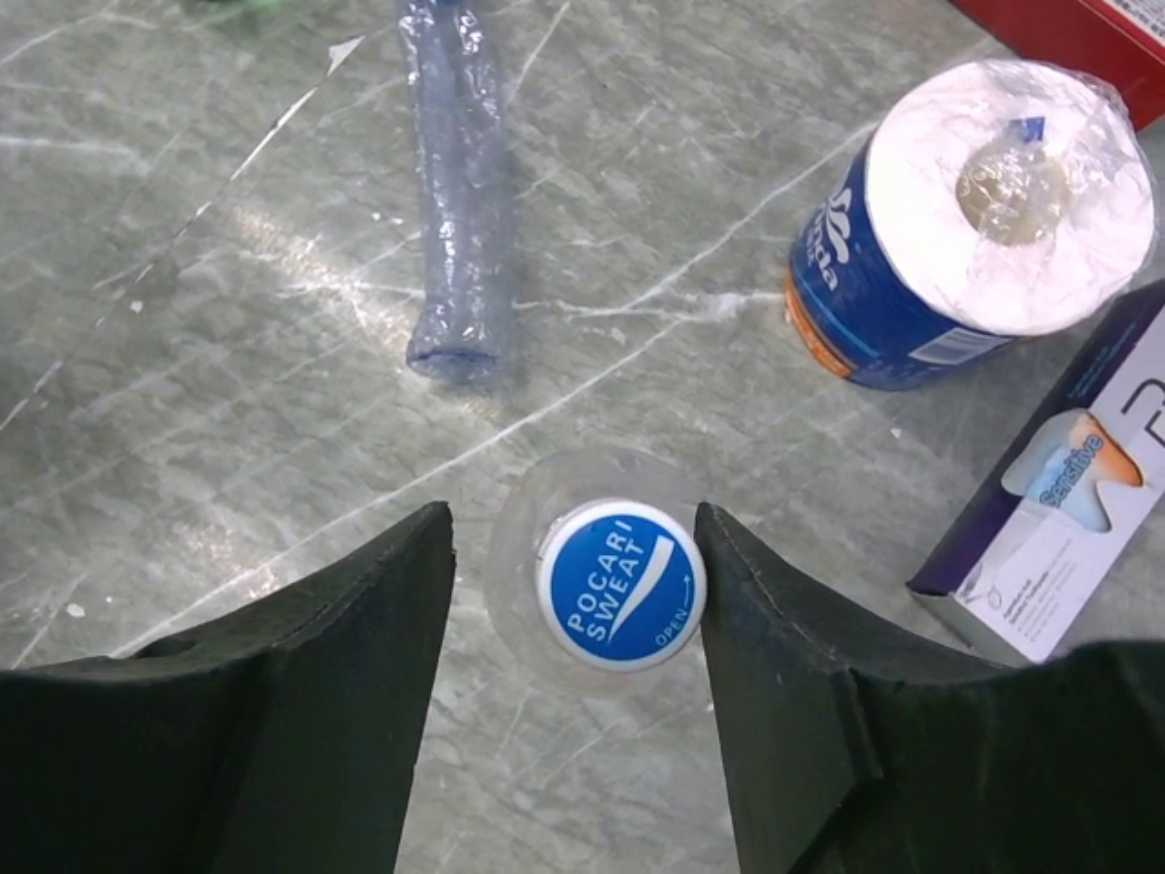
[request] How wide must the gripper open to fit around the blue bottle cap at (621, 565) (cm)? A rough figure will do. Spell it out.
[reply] three centimetres
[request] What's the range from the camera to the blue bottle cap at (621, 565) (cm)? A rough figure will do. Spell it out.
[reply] thirteen centimetres
